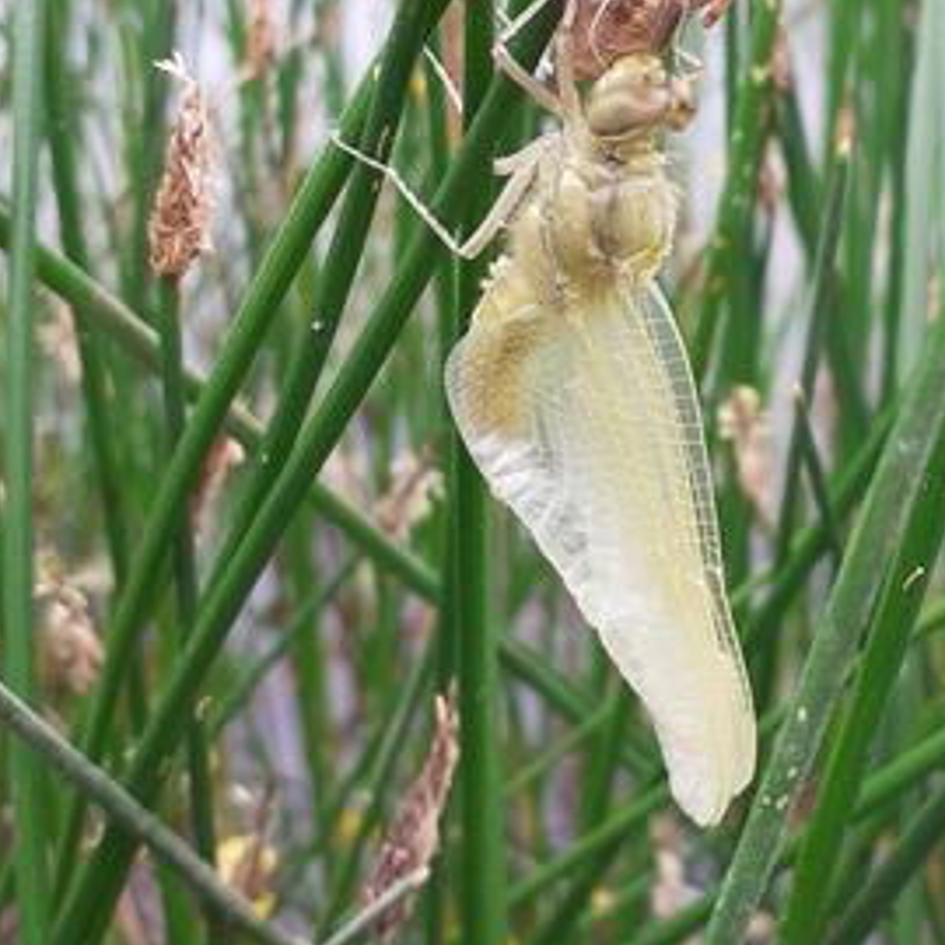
* **the dragonfly near [610, 411] observed depth (inches):** 8.4
* **the vertical green stalk near [15, 617] distance to camera (inches):** 7.9
* **straight-line distance the dragonfly near [610, 411] to the vertical green stalk near [15, 617] (inches):** 1.6
* **the surface at [652, 383] to the surface at [656, 348] dist (inches):** 0.1
* **depth reading for the surface at [656, 652] (inches):** 8.1
